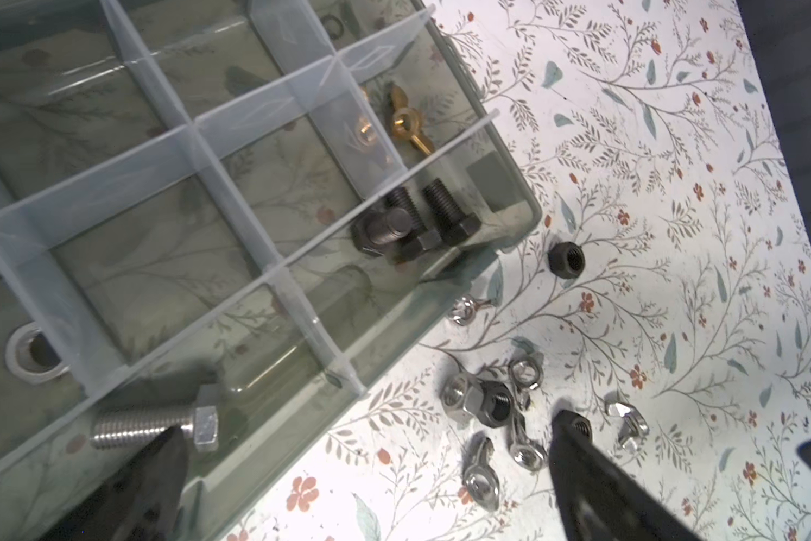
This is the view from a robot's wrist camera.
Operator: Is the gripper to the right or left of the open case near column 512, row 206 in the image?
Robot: left
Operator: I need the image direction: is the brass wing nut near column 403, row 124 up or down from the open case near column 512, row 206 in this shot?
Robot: up
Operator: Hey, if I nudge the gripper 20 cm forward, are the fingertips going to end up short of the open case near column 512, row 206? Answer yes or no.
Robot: No
